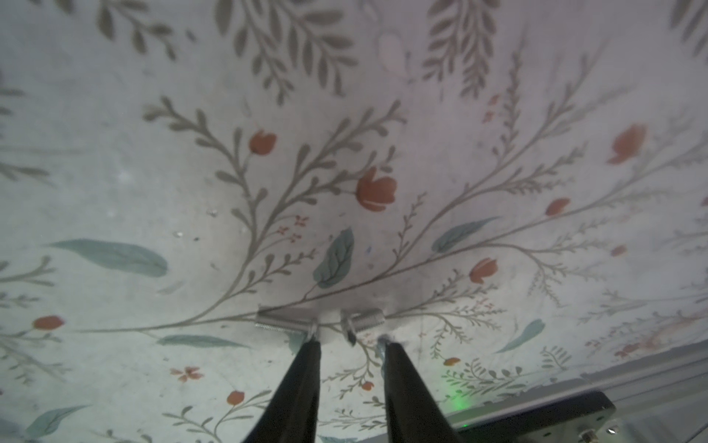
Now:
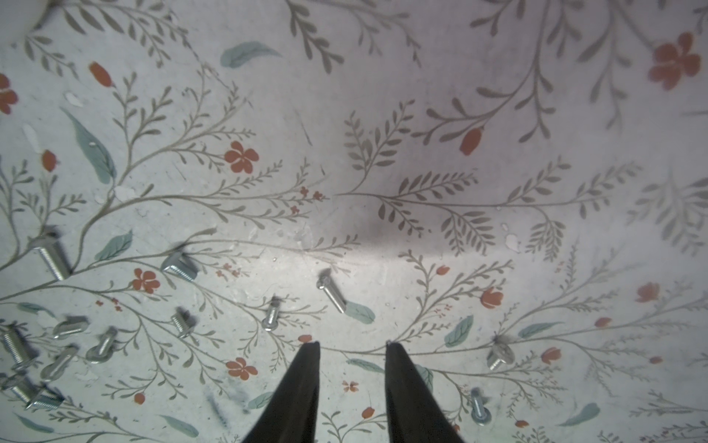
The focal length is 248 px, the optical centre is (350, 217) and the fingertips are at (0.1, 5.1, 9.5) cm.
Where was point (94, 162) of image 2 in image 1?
out of view
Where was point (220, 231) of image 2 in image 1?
out of view
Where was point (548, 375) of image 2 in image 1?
[481, 299]
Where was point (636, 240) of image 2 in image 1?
[626, 32]
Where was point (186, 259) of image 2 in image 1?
out of view
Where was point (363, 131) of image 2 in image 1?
out of view
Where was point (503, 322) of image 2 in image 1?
[406, 232]
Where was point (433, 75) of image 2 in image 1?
out of view
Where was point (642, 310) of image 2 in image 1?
[614, 177]
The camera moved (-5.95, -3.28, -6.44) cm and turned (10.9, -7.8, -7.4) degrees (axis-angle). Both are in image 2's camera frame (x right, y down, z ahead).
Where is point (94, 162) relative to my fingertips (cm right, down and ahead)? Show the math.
Same point in image 1: out of view, so can't triangulate
Depth ≈ 11.5 cm
Right of the camera ≈ -12.0 cm
Down from the camera ≈ -2.4 cm
From the fingertips = (right, down, depth) - fingertips = (-12.0, -2.4, 11.5) - (0.1, 5.1, 9.5) = (-12.1, -7.5, 2.0) cm
Is that point where the fingertips would close? no
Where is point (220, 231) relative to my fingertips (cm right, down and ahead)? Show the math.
Same point in image 1: out of view, so can't triangulate
Depth ≈ 12.5 cm
Right of the camera = (x - centre x) * depth / focal length = (220 - 350) * 12.5 / 248 = -6.6 cm
Down from the camera = (y - centre y) * depth / focal length = (231 - 217) * 12.5 / 248 = 0.7 cm
From the fingertips = (right, down, depth) - fingertips = (-6.6, 0.7, 12.5) - (0.1, 5.1, 9.5) = (-6.7, -4.4, 3.0) cm
Is that point where the fingertips would close? no
